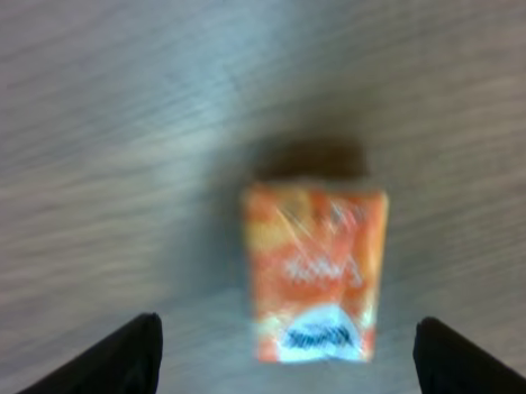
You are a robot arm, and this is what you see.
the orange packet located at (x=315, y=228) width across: 5 cm
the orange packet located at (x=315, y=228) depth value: 13 cm
